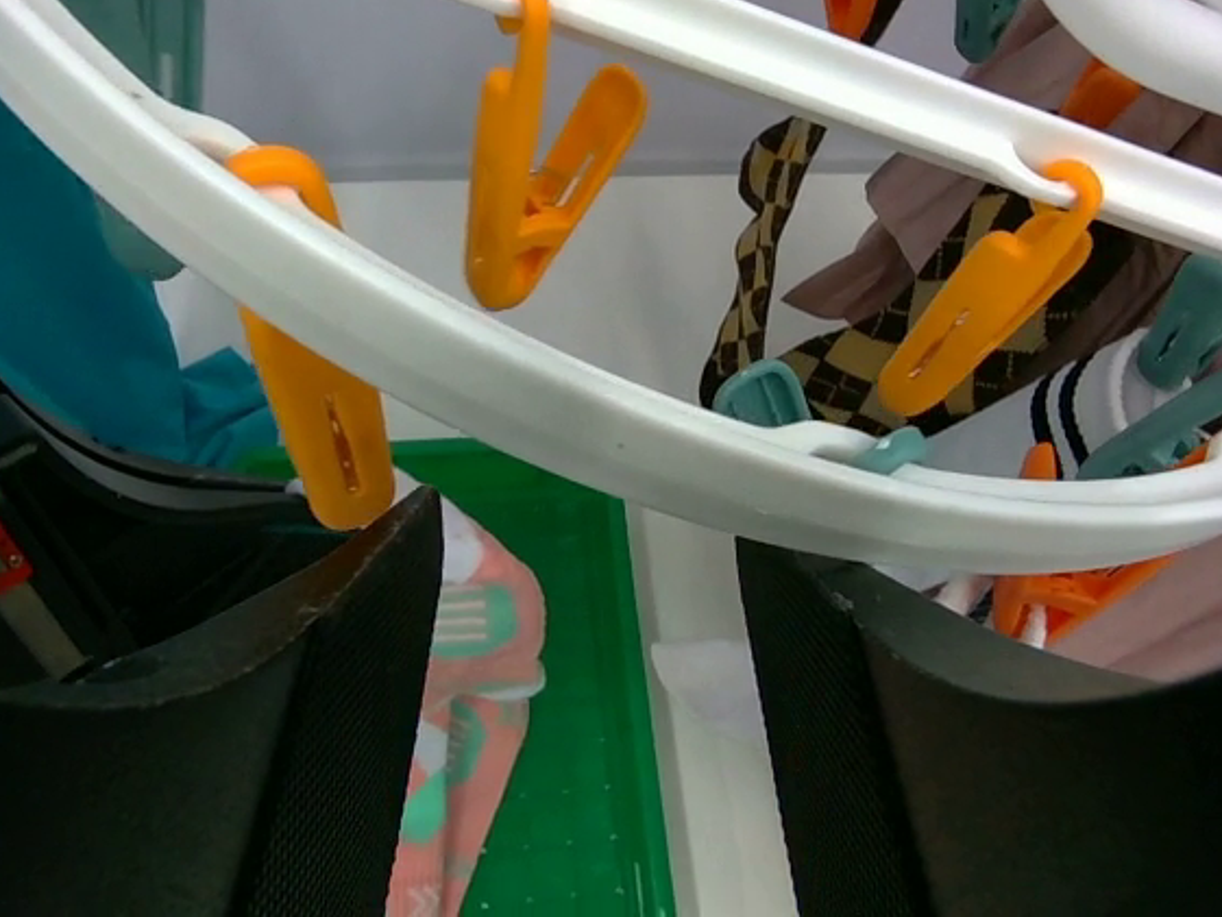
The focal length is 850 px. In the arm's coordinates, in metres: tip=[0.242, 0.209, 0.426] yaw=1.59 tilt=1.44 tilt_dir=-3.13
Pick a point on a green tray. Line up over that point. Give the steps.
Green tray: at (578, 841)
Where the gripper would land: (543, 814)
Gap right in the image ≈ 0.021 m
Gap up in the image ≈ -0.014 m
Image right, in the arm's axes = (cos(yaw), sin(yaw)) = (cos(1.59), sin(1.59)) = (-0.019, 1.000)
Image up, in the arm's axes = (-sin(yaw), cos(yaw)) = (-1.000, -0.019)
Move = gap right · image right + gap up · image up = 0.021 · (-0.019, 1.000) + (-0.014) · (-1.000, -0.019) = (0.014, 0.021) m
Target = tip + move = (0.242, 0.209) + (0.014, 0.021) = (0.256, 0.230) m
Length of the move = √(0.014² + 0.021²) = 0.025 m
Lined up before the move (within 0.02 m)? 0.025 ≥ 0.02, so no
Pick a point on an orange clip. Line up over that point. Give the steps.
Orange clip: at (571, 175)
Where the gripper would land: (543, 814)
Gap right in the image ≈ -0.004 m
Gap up in the image ≈ 0.054 m
Image right, in the arm's axes = (cos(yaw), sin(yaw)) = (cos(1.59), sin(1.59)) = (-0.019, 1.000)
Image up, in the arm's axes = (-sin(yaw), cos(yaw)) = (-1.000, -0.019)
Move = gap right · image right + gap up · image up = -0.004 · (-0.019, 1.000) + 0.054 · (-1.000, -0.019) = (-0.054, -0.005) m
Target = tip + move = (0.242, 0.209) + (-0.054, -0.005) = (0.188, 0.204) m
Length of the move = √((-0.054)² + (-0.005)²) = 0.054 m
Lined up before the move (within 0.02 m)? 0.054 ≥ 0.02, so no
